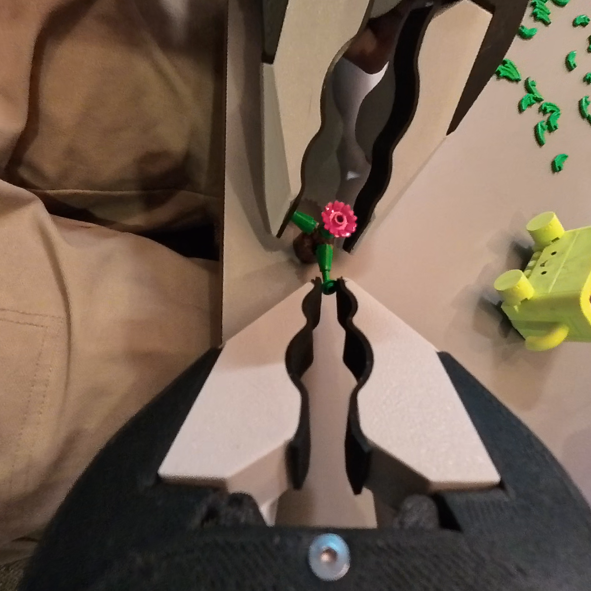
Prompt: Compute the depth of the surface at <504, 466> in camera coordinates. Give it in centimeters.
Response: About 6.0 cm

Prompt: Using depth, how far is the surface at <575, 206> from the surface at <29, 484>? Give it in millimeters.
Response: About 362 mm

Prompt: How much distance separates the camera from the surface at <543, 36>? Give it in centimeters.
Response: About 25.9 cm

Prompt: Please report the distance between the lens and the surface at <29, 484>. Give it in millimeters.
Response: About 179 mm

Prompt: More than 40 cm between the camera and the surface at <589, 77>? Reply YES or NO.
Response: NO

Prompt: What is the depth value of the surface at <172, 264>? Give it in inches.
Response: About 9.3 in

